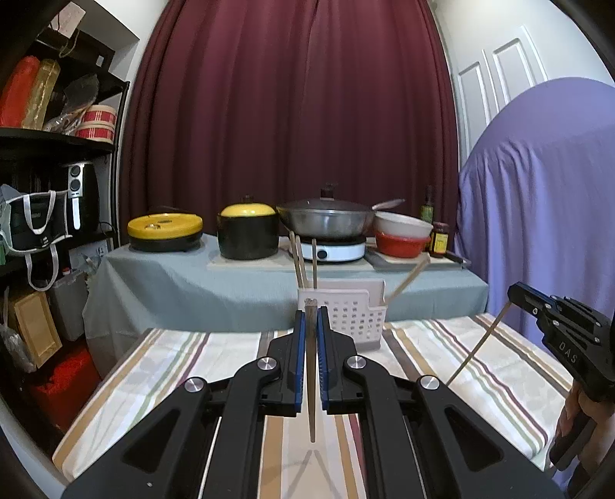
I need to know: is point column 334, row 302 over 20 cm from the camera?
yes
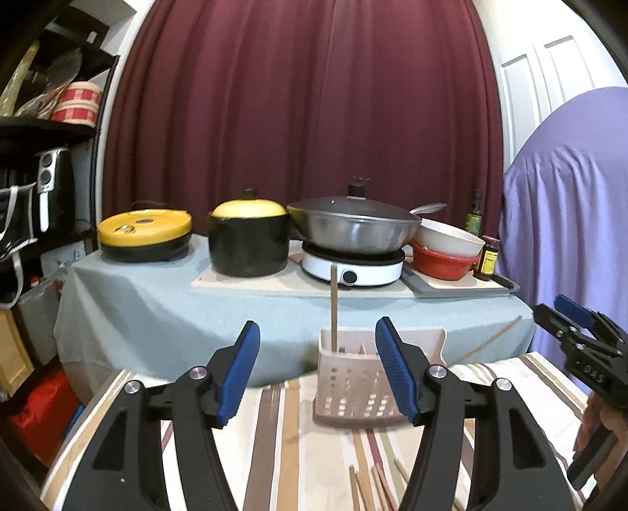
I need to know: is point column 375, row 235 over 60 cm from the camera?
no
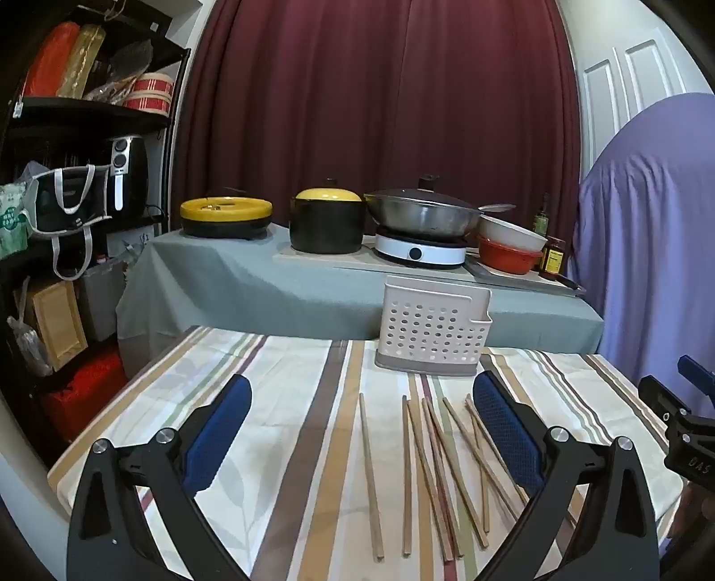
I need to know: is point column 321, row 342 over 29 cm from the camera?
yes
